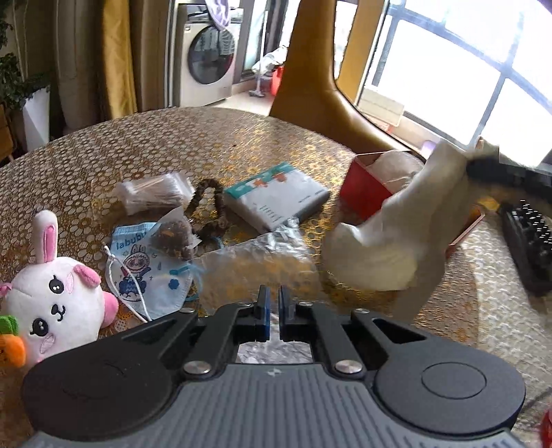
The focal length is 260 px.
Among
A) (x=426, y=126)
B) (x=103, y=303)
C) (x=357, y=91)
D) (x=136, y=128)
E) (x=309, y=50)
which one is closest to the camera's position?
(x=103, y=303)

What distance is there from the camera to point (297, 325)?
0.303 feet

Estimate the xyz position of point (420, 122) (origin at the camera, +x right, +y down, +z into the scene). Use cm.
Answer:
(138.5, -99.7, 199.6)

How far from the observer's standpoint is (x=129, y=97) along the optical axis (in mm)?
1203

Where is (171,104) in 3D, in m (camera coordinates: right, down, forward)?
(-0.681, -0.828, 1.496)

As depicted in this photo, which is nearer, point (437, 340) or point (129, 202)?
point (437, 340)

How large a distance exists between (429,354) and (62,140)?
0.602 m

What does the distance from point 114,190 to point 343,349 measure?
1.113ft

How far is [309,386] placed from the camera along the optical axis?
0.176 ft

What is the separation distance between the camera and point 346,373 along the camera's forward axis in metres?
0.057

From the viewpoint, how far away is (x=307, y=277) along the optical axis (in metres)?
0.250

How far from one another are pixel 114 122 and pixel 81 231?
312 mm

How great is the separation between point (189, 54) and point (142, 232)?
162.6cm

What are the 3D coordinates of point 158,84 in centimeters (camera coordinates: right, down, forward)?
(-68.1, -85.5, 124.7)

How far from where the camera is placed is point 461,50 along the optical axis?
136.0 centimetres

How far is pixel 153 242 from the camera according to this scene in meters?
0.234

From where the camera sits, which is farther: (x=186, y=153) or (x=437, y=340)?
(x=186, y=153)

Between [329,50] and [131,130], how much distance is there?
1.943 ft

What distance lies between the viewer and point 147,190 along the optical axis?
27.6 centimetres

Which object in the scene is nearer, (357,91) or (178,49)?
(357,91)

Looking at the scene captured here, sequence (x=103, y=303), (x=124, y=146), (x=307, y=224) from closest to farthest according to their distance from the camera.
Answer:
(x=103, y=303), (x=307, y=224), (x=124, y=146)

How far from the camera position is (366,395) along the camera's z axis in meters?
0.049

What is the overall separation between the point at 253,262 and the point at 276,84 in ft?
7.576
